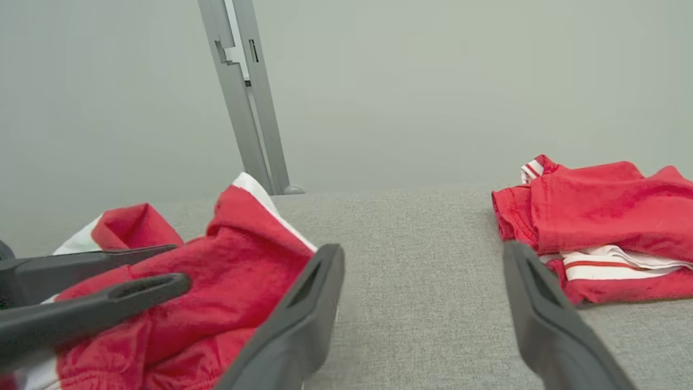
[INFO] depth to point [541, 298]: 78 mm
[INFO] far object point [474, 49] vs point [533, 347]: Point [474, 49]
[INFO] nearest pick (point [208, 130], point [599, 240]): Point [599, 240]
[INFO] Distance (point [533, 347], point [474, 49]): 674 mm
